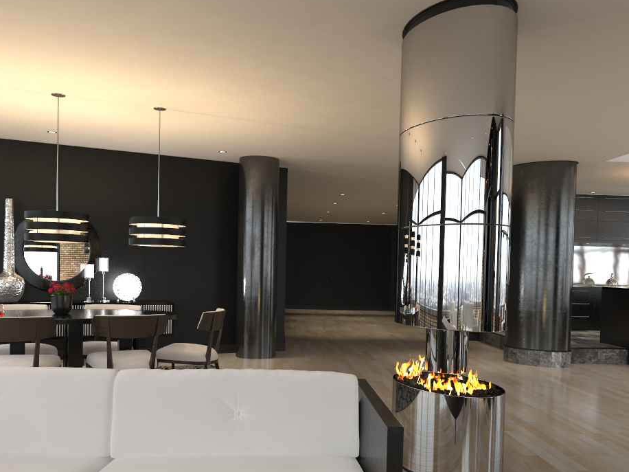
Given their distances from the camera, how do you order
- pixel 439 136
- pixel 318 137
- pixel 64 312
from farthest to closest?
pixel 318 137, pixel 64 312, pixel 439 136

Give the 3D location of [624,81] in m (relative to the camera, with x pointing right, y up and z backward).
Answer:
(2.41, 1.19, -4.84)

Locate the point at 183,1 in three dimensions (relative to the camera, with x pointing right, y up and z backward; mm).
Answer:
(-756, 1339, -3623)

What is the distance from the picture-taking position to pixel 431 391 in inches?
136

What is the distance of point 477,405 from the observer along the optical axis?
328 cm

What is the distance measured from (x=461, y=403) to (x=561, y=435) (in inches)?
67.6

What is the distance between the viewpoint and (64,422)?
2.25m

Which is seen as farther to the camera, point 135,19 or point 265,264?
point 265,264

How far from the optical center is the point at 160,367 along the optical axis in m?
7.14

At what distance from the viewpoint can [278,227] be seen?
29.7 ft

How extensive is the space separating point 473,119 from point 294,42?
1457 mm

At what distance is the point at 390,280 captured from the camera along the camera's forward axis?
757 inches

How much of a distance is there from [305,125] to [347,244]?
12845mm

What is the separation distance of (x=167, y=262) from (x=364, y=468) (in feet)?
21.4

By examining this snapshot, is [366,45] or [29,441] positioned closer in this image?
[29,441]

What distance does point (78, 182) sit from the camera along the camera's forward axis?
7880mm

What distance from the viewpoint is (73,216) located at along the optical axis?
17.6 ft

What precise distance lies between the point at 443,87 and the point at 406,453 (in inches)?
84.1

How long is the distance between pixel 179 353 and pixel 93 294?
2755mm

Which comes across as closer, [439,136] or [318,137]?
[439,136]

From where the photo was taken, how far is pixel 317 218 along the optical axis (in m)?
17.8

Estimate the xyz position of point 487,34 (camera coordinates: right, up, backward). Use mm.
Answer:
(936, 1084, -3394)

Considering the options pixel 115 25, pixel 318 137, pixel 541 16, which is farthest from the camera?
pixel 318 137
